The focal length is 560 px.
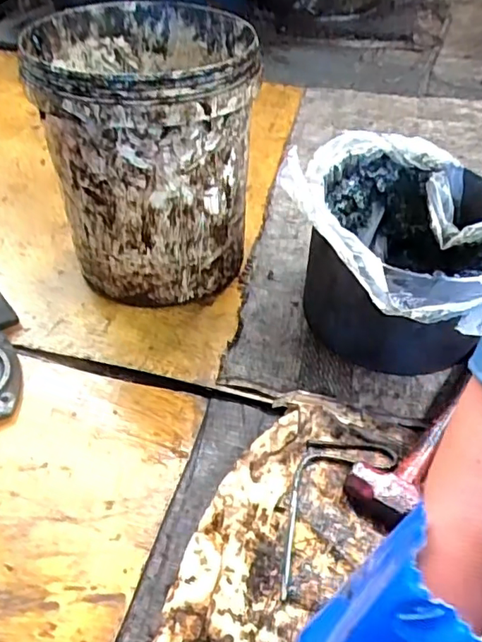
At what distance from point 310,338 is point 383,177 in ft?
0.80

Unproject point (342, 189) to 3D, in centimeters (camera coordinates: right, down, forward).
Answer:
(13.9, -18.0, 76.3)

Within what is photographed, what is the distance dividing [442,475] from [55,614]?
17.53 inches

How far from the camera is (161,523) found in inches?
24.08

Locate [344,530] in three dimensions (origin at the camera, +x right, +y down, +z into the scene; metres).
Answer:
(0.109, 0.221, 0.588)

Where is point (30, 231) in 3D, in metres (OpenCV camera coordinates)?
(-0.376, -0.161, 1.004)

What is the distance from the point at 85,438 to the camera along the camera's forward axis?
27.43 inches

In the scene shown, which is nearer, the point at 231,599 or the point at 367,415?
the point at 231,599

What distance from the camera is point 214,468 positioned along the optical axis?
659 mm

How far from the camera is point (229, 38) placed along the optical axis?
79.6 cm

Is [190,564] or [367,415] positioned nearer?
[190,564]

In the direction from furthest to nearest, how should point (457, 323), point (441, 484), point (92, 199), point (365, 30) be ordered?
point (365, 30)
point (92, 199)
point (457, 323)
point (441, 484)

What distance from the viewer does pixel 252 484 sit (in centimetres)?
62.5

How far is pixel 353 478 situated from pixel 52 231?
26.92 inches

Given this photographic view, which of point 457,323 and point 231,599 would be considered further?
point 457,323

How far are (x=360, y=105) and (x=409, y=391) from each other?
2.308 feet

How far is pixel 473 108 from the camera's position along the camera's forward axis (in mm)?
1108

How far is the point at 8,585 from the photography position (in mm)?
573

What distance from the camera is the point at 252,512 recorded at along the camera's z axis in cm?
61.1

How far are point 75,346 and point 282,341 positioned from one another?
0.954ft

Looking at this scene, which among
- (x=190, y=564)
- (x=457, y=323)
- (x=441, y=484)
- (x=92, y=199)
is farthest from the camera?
(x=92, y=199)

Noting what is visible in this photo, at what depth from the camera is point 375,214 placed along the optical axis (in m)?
0.80

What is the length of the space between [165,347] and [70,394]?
14.0 cm
